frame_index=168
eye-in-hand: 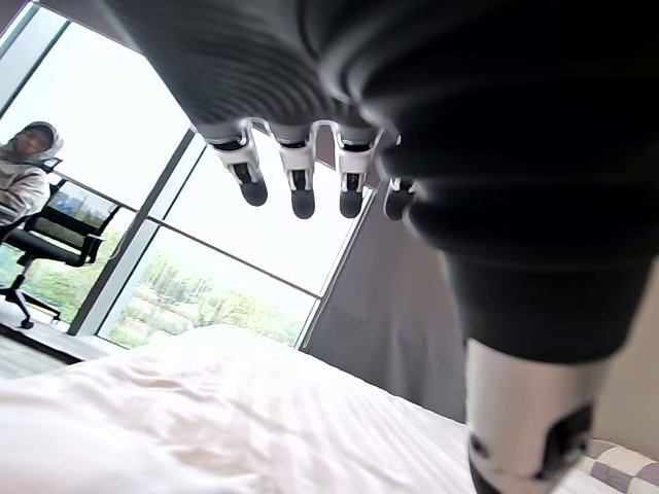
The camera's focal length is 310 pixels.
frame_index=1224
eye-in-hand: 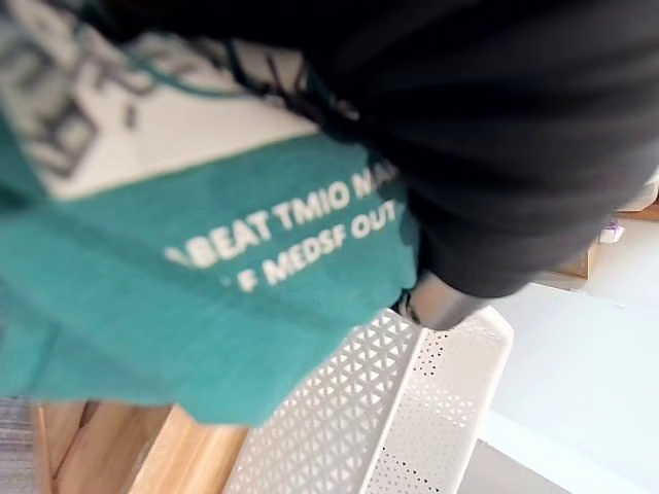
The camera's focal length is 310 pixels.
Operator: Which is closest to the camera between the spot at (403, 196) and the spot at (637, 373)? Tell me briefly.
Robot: That's the spot at (403, 196).
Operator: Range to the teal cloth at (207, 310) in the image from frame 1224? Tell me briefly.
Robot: It's 5.2 centimetres away.
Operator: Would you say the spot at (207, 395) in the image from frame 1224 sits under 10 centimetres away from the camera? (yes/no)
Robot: yes
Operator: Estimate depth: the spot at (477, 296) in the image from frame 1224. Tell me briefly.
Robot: 7.4 centimetres, roughly.
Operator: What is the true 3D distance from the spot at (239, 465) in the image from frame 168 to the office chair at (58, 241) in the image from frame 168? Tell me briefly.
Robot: It comes to 223.3 centimetres.
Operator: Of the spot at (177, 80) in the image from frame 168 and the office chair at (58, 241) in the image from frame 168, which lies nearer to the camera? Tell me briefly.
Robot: Pretty sure it's the spot at (177, 80) in the image from frame 168.
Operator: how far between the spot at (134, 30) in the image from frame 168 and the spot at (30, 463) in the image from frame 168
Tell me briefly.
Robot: Around 23.6 centimetres.
